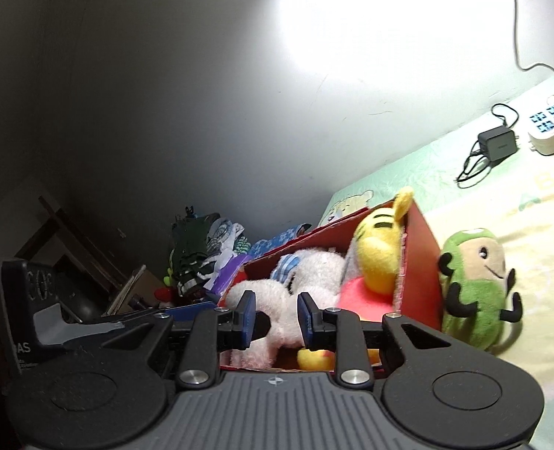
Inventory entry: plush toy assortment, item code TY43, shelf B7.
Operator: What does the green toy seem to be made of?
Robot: It seems to be made of soft plush fabric.
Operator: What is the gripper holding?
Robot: Nothing, it looks empty.
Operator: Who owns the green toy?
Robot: Can't tell from the photo.
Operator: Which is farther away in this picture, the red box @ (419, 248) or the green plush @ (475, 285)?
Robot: the red box
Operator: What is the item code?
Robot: The item code is TY43.
